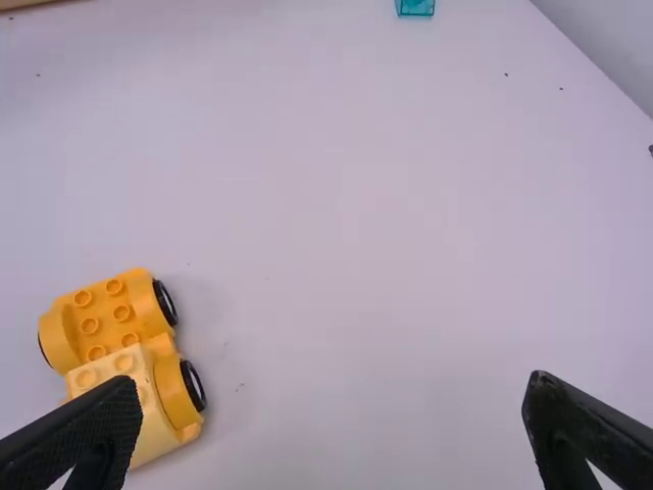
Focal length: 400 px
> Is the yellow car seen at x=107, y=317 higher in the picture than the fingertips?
yes
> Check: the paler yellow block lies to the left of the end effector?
yes
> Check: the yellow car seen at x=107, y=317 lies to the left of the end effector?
yes
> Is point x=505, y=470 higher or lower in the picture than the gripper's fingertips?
lower
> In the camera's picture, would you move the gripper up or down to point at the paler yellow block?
down
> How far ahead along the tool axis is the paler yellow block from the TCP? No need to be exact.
51mm
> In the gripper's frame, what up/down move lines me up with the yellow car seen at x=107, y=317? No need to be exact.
47mm down
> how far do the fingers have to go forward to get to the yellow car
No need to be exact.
96mm
